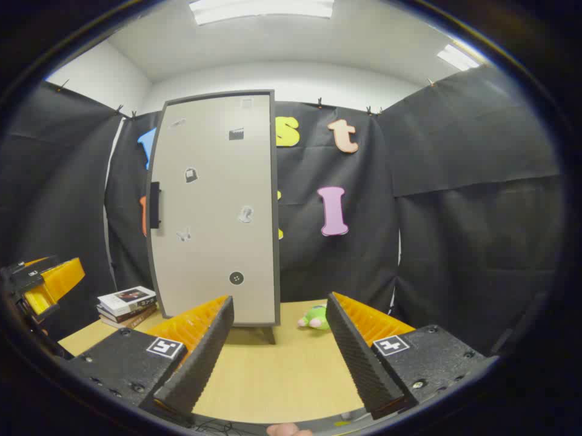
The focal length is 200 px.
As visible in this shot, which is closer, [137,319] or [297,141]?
[137,319]

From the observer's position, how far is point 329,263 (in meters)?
1.087

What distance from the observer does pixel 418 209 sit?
37.46 inches

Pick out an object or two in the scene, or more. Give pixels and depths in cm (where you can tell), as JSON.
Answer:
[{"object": "wooden table", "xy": [273, 375]}, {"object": "small green plush toy", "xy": [314, 317], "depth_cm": 64.6}]

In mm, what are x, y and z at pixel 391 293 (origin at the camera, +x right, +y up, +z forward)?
(690, -563, 1092)

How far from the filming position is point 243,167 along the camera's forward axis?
1.650ft

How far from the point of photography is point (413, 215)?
0.983 meters

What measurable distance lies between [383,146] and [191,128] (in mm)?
1155

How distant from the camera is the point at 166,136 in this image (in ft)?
1.559

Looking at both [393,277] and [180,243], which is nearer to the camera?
[180,243]

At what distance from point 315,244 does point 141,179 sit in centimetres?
113.1

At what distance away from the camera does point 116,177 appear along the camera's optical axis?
0.836 m

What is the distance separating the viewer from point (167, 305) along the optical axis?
0.471 m

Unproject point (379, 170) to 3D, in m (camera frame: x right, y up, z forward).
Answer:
(0.570, 0.343, 1.118)

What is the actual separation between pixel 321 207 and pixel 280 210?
0.232m

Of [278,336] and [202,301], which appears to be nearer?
[202,301]

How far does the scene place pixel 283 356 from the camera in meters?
0.500

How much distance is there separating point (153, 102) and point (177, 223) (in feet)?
5.725
